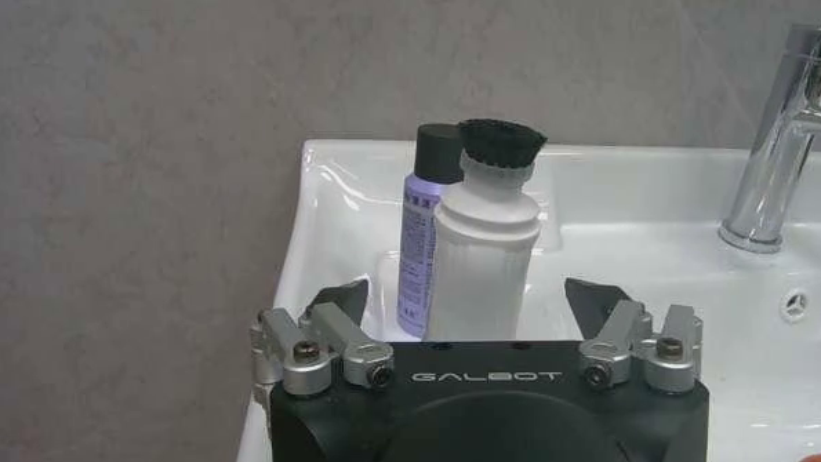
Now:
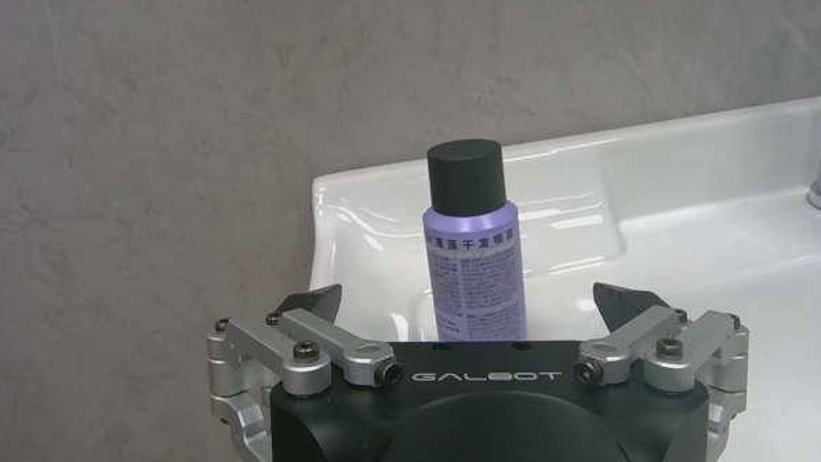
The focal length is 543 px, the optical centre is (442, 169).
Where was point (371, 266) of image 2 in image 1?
[346, 223]
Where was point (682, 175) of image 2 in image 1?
[620, 194]
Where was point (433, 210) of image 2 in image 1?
[414, 175]
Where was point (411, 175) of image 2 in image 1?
[391, 152]
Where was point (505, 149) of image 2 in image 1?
hidden
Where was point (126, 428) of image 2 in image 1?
[86, 340]
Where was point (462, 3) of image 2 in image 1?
[462, 13]
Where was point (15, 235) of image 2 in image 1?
[21, 143]
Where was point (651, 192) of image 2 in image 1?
[592, 203]
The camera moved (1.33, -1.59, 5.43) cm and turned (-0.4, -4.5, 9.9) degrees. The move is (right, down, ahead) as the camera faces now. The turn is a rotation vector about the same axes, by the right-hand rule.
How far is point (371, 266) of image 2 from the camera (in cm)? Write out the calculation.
Same point in image 1: (346, 223)
Lens distortion: small
With the camera's turn undone = (346, 223) rotated by (0.4, 4.5, -9.9) degrees = (400, 231)
Shift in y = 231 - 266 = -35 px
Pixels from centre = 231 - 169 = 62 px
Depth = (focal length · move down - pixels from centre · move ahead) / shift = (543 · (-1.59) - 62 · 5.43) / (-35) = (-863.37 - 336.66) / (-35) = -1200.03 / (-35) = 34.3 cm
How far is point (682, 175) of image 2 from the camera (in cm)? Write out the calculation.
Same point in image 1: (620, 194)
Lens distortion: small
With the camera's turn undone = (620, 194) rotated by (0.4, 4.5, -9.9) degrees = (670, 155)
Shift in y = 155 - 175 = -20 px
Pixels from centre = 155 - 169 = -14 px
Depth = (focal length · move down - pixels from centre · move ahead) / shift = (543 · (-1.59) - (-14) · 5.43) / (-20) = (-863.37 - (-76.02)) / (-20) = -787.35 / (-20) = 39.4 cm
